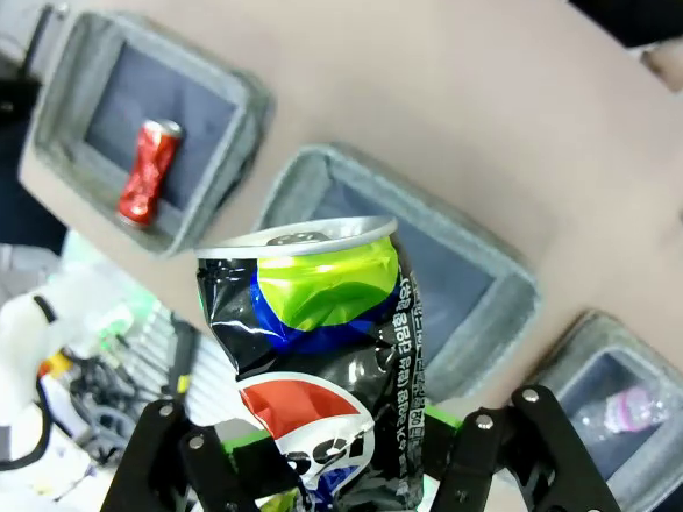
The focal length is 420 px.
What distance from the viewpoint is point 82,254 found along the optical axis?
0.704 meters

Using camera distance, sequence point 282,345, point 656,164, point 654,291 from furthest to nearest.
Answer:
1. point 654,291
2. point 656,164
3. point 282,345

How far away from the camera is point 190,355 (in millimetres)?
745

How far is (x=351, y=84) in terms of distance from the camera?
0.450m

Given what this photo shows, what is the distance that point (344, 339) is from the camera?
9.3cm

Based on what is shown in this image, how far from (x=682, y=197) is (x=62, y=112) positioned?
82.1cm

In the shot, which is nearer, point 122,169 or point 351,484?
point 351,484

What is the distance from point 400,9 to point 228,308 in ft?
1.451

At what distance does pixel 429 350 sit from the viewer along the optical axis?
49.5 centimetres

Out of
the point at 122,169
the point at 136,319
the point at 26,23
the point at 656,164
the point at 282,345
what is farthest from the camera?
the point at 26,23

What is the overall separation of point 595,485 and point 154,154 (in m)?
0.508

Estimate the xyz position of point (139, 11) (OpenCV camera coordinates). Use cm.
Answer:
(-27.6, -33.9, 47.5)

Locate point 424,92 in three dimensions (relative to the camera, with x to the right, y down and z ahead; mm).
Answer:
(90, -177, 436)

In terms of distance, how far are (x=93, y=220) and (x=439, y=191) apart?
0.483 meters

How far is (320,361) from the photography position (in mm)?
92

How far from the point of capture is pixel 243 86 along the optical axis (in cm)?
39.8

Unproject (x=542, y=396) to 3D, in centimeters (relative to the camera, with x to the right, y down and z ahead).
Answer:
(5.7, 3.9, 10.8)

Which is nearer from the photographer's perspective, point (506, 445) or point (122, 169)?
point (506, 445)

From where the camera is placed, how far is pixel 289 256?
89mm

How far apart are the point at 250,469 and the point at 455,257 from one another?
15.42 inches

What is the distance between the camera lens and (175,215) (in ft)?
1.697

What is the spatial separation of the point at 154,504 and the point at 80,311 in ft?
2.308

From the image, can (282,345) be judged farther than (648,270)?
No
